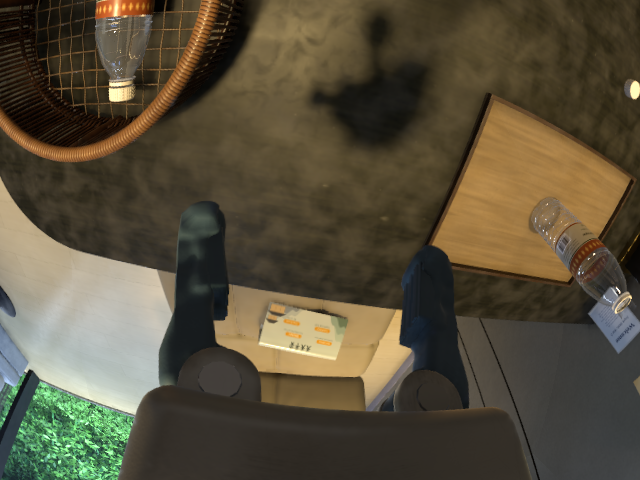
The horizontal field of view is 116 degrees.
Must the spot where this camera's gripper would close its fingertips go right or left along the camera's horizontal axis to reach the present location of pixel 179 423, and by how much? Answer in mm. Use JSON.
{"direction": "left", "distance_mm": 20}

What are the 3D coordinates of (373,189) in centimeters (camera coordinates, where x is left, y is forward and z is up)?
(-7.2, 42.0, 6.8)

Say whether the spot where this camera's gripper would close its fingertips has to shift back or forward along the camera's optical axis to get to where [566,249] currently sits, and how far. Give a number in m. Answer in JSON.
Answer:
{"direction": "forward", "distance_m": 0.226}

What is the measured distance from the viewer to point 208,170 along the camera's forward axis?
1.307ft

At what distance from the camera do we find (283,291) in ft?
1.74

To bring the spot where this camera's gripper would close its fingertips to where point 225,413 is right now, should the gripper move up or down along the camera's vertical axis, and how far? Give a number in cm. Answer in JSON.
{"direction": "down", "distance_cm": 2.4}

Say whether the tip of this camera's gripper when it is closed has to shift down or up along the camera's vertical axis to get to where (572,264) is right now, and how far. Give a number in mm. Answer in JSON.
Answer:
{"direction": "down", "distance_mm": 31}

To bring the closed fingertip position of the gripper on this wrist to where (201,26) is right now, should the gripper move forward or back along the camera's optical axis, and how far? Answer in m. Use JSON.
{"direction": "forward", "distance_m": 0.070}

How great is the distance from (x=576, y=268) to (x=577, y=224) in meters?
0.07

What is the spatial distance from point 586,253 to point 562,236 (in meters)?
0.05

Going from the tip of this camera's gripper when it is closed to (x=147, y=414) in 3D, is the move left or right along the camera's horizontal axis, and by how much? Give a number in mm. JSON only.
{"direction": "left", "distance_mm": 26}

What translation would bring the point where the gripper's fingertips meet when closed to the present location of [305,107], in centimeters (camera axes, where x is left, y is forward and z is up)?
(1.7, 23.1, 15.9)

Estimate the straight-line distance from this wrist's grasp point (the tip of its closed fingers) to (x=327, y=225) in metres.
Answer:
0.33

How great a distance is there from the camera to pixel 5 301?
155.2 cm

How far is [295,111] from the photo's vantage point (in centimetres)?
35.7

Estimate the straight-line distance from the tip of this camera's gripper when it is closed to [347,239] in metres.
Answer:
0.35

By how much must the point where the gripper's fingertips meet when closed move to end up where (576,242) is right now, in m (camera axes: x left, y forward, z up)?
(-0.351, 0.211, -0.001)

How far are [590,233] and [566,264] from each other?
0.06 m

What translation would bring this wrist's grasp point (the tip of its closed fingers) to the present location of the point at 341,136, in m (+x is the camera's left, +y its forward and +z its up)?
(-0.026, 0.253, 0.130)

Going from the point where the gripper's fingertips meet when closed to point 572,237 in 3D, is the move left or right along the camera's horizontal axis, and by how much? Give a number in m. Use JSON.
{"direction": "right", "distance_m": 0.351}
